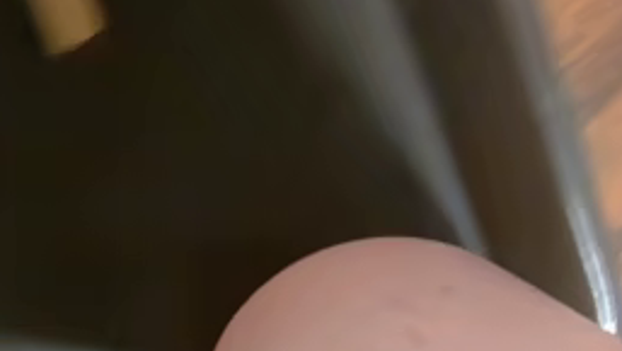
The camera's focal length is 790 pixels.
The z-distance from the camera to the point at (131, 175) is 119mm.
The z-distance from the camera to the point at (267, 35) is 121mm.
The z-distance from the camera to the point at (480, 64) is 132mm.
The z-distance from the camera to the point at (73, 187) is 116mm.
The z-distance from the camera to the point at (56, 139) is 114mm.
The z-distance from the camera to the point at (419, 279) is 110mm.
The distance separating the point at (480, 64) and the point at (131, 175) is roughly 57mm.
